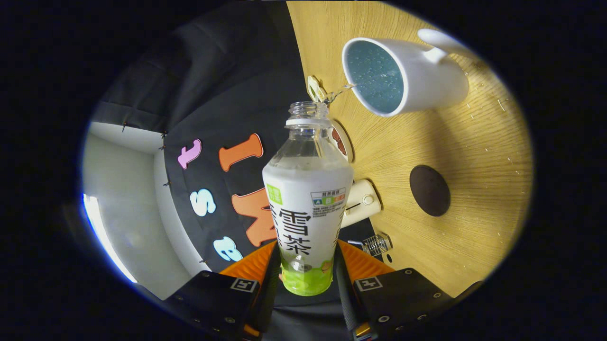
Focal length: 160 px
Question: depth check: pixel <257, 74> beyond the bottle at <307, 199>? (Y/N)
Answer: Y.

